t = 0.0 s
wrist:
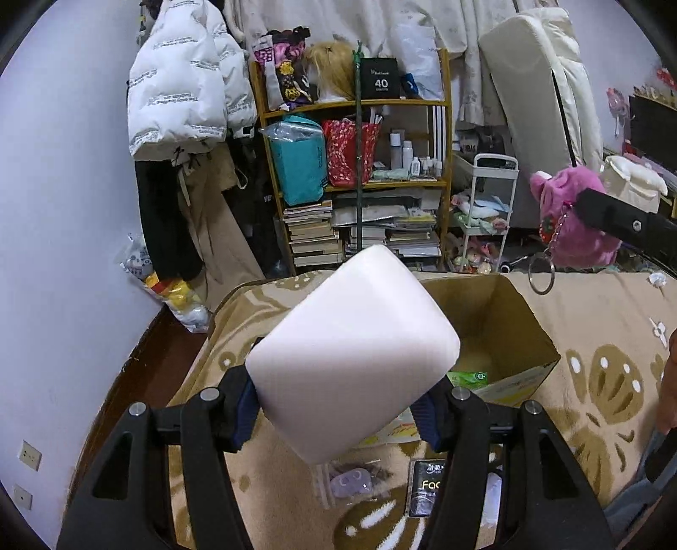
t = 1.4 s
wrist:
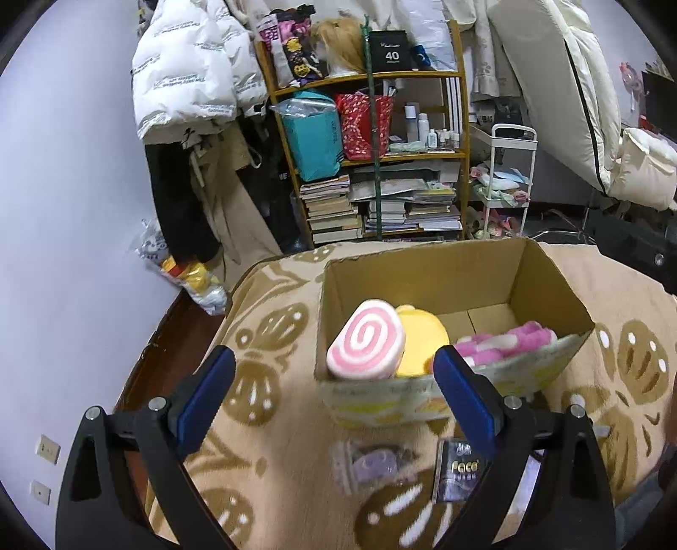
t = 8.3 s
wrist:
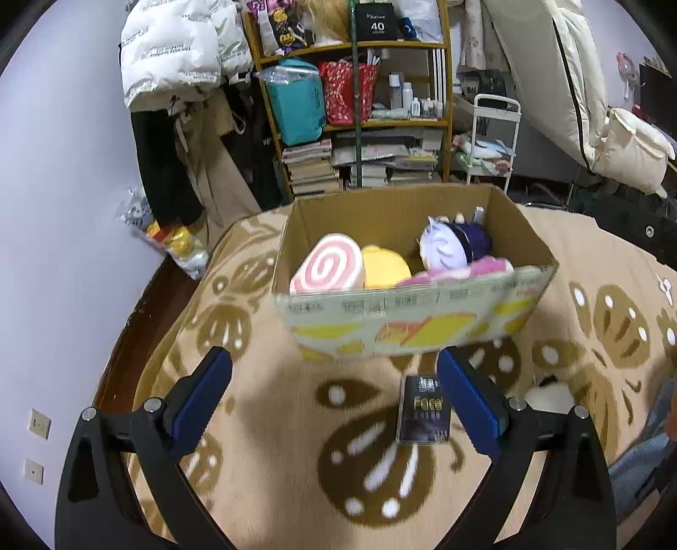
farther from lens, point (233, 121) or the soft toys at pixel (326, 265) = point (233, 121)
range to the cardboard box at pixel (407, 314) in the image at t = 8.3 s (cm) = 19.7
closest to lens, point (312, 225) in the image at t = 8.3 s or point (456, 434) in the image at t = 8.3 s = point (456, 434) in the image at t = 8.3 s
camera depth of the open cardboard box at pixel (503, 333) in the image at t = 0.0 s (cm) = 27.8
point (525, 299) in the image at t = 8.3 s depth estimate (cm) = 19.2
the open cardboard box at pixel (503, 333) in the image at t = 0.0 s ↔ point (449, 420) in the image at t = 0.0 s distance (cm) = 27.9
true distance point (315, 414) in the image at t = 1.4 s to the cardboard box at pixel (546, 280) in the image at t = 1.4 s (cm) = 29.4
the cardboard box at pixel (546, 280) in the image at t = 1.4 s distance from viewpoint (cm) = 21.5
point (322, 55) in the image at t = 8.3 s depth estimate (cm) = 68.8
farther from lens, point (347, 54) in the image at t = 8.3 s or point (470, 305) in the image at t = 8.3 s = point (347, 54) in the image at t = 8.3 s
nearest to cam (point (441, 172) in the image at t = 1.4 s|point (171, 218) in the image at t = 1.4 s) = point (171, 218) in the image at t = 1.4 s
